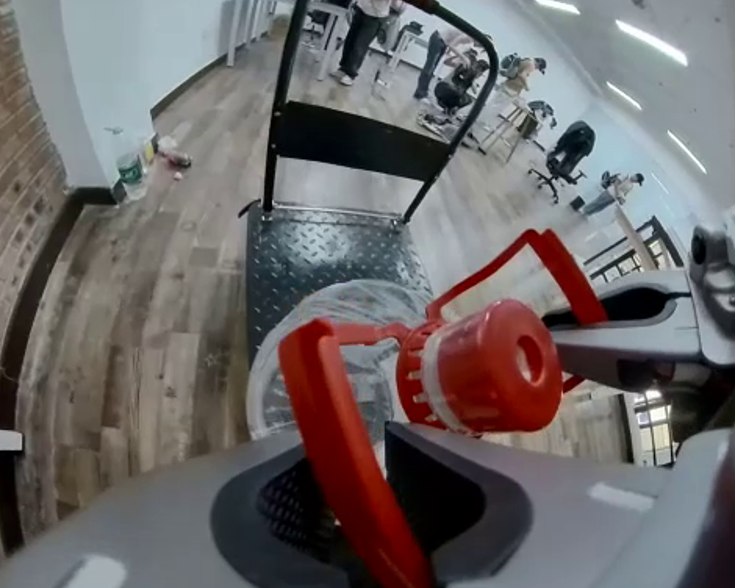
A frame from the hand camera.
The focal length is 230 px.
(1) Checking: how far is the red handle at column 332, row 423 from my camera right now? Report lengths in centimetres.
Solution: ~6.2 centimetres
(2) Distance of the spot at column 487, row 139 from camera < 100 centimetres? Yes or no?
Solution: No
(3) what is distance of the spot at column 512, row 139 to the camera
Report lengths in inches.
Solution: ~128.0 inches
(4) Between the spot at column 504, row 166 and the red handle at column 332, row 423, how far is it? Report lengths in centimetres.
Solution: ~345.0 centimetres
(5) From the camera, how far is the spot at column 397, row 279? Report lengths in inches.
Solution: ~30.0 inches
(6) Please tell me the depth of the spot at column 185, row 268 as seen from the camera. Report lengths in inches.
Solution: ~26.4 inches
